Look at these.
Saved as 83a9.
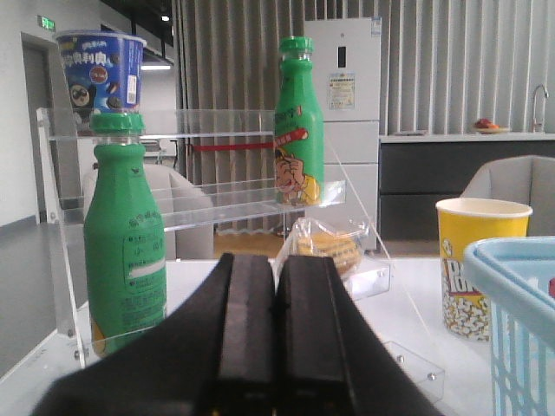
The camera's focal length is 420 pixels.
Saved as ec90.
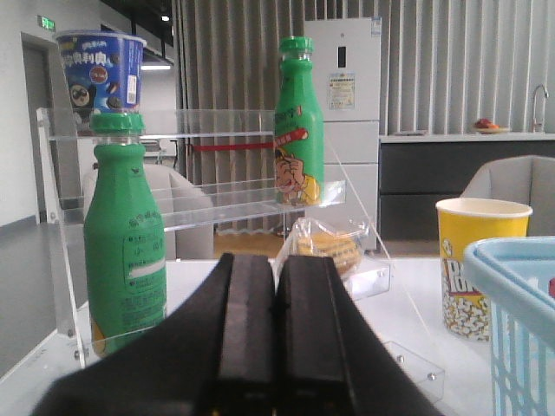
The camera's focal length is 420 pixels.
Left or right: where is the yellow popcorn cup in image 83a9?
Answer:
right
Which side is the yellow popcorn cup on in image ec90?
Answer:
right
